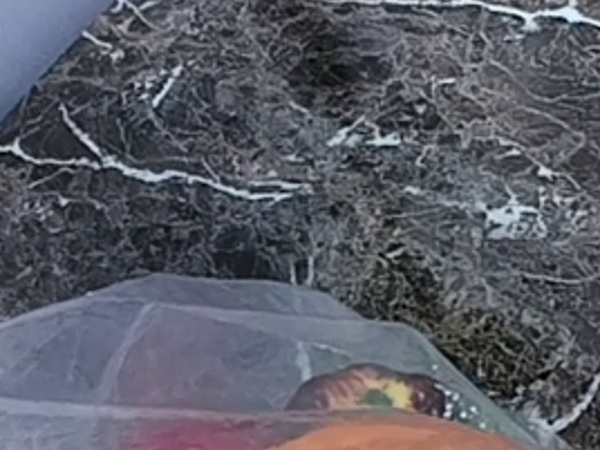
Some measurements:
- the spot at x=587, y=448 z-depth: 12.3in
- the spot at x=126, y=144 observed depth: 20.2in
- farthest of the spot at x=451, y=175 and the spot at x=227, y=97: the spot at x=227, y=97
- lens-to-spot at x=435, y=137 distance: 17.1in
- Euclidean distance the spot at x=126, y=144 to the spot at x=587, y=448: 13.9in
